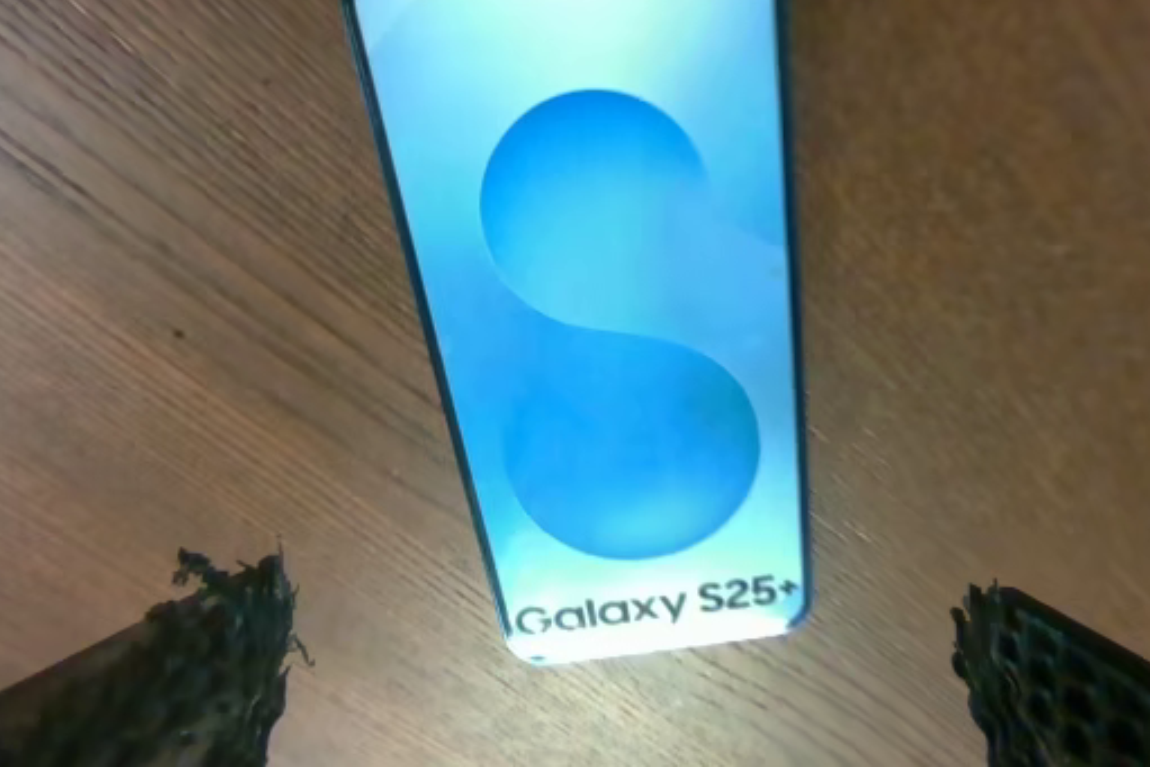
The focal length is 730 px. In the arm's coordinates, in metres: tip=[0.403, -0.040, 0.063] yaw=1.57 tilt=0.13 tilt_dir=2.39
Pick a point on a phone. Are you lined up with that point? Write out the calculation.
Phone: at (572, 77)
Spot straight below the gripper: (609, 415)
Gap right in the picture ~ -0.006 m
Gap up in the picture ~ 0.067 m
Picture right, in the arm's axes = (cos(yaw), sin(yaw)) = (cos(1.57), sin(1.57)) = (0.001, 1.000)
Picture up, in the arm's axes = (-sin(yaw), cos(yaw)) = (-1.000, 0.001)
Move = gap right * picture right + gap up * picture up = -0.006 * (0.001, 1.000) + 0.067 * (-1.000, 0.001) = (-0.067, -0.006) m
New position = tip + move = (0.403, -0.040) + (-0.067, -0.006) = (0.336, -0.046) m
Length of the move = sqrt((-0.067)**2 + (-0.006)**2) = 0.067 m
Lined up (within 0.02 m)? 0.067 >= 0.02, so no
